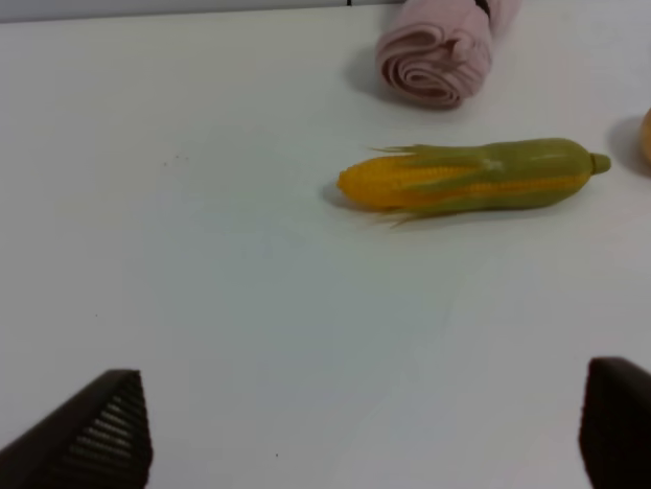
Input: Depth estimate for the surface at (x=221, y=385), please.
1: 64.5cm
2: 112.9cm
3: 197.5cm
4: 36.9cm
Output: 4
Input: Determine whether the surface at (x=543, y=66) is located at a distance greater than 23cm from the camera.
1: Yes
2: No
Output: 1
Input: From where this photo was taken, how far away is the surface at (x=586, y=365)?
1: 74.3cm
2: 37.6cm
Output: 2
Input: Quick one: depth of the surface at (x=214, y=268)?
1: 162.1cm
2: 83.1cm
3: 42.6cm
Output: 3
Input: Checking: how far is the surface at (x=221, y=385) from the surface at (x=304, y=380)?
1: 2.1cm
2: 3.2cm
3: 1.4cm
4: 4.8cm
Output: 4
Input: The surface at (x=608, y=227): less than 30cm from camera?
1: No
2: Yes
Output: 1
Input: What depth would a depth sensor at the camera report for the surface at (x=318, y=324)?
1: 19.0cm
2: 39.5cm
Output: 2
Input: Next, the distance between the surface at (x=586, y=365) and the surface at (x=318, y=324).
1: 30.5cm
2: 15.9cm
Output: 2
